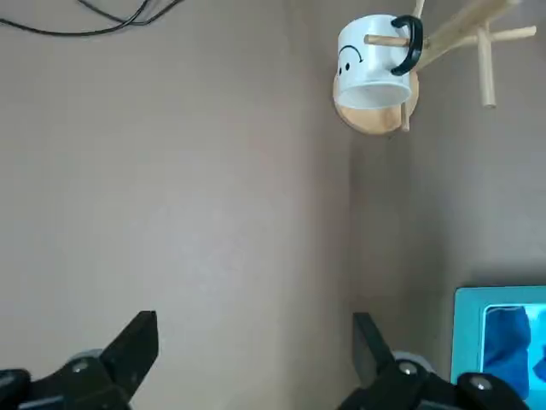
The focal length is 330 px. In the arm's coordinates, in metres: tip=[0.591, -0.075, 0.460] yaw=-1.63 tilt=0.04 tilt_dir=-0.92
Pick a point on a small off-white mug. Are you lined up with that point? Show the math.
Small off-white mug: pixel (371, 60)
Spot straight below the gripper: (265, 212)
Offset right in the picture ≈ 0.125 m
Offset up in the picture ≈ 0.197 m
Picture right, in the arm's axes = (cos(yaw), sin(yaw)) = (cos(-1.63), sin(-1.63)) = (-0.059, -0.998)
Picture up, in the arm's axes = (-sin(yaw), cos(yaw)) = (0.998, -0.059)
Move = offset right × picture right + offset up × picture up = 0.125 × (-0.059, -0.998) + 0.197 × (0.998, -0.059) = (0.189, -0.136) m
Goal = tip + move = (0.591, -0.075) + (0.189, -0.136) = (0.780, -0.211) m
Length of the move = √(0.189² + (-0.136)²) = 0.233 m
Lined up (within 0.02 m)? 0.233 ≥ 0.02, so no
